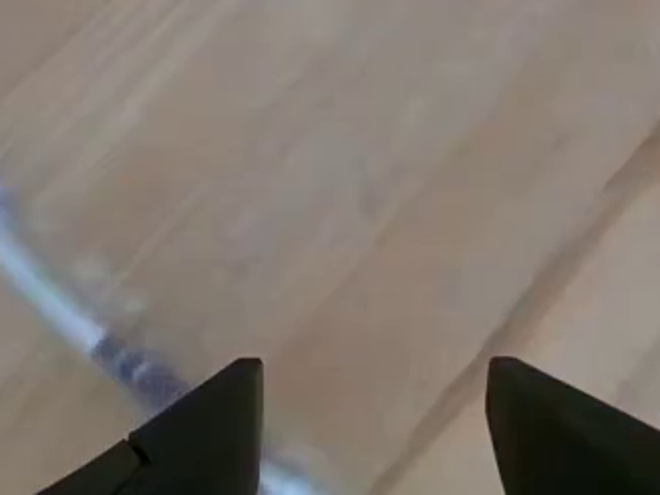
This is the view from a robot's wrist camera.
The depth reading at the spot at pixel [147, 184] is 16.3 centimeters.
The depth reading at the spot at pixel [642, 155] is 21.0 centimeters.
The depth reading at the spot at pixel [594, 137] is 20.4 centimeters.
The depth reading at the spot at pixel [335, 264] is 17.8 centimeters.
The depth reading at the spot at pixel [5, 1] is 15.3 centimeters.
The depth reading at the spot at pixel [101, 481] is 6.3 centimeters.
